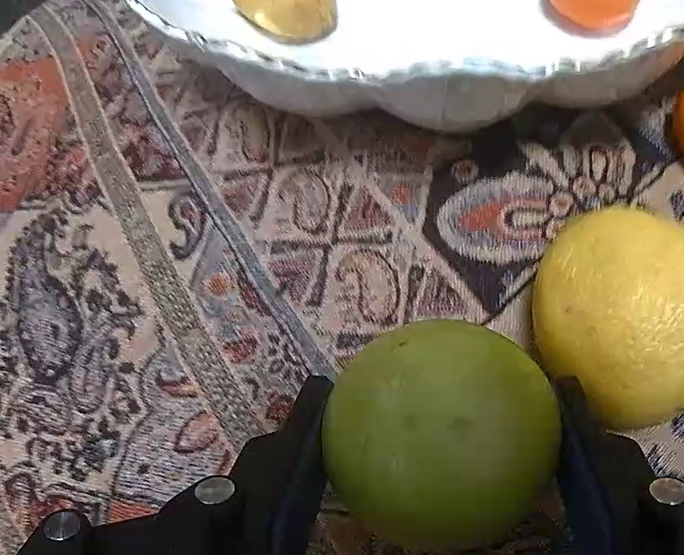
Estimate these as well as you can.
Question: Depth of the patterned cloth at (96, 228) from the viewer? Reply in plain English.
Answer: 20.6 centimeters or so.

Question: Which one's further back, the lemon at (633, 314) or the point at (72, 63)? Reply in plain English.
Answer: The point at (72, 63).

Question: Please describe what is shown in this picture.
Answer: A round green fruit sits between the black fingers of a gripper on a patterned cloth, with a yellow lemon-like fruit to its right and part of a white scalloped dish at the top.

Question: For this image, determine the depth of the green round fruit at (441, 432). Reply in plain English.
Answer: Around 8.5 centimeters.

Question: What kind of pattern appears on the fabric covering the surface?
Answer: The fabric bears a multicoloured paisley and floral pattern with decorative bands.

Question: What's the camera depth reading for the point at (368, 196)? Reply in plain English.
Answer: 19.0 centimeters or so.

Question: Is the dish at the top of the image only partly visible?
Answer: Yes, it is cut off.

